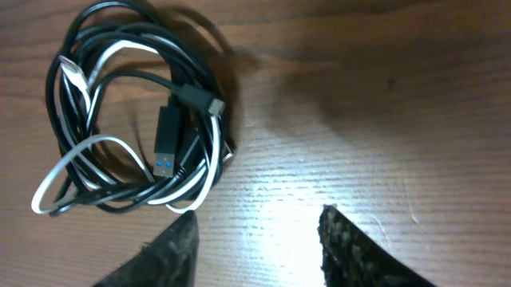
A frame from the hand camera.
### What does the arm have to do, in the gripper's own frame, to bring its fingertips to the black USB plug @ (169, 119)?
left 4.6cm; up 2.3cm; forward 6.4cm

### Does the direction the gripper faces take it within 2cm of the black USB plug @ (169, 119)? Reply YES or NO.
NO

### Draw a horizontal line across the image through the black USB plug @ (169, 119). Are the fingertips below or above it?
below

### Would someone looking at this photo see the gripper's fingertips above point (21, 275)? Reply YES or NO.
YES

